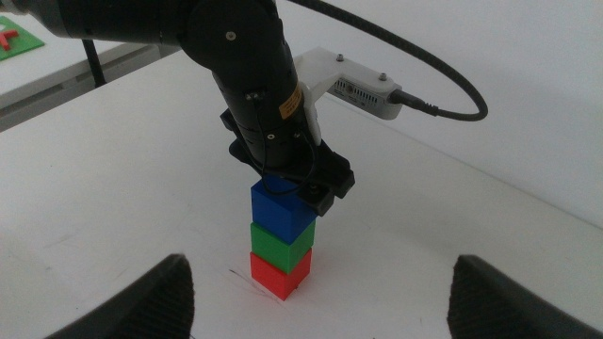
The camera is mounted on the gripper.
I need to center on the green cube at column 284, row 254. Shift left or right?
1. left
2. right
1
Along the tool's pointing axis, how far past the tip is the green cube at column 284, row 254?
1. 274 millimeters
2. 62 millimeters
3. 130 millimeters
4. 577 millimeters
1
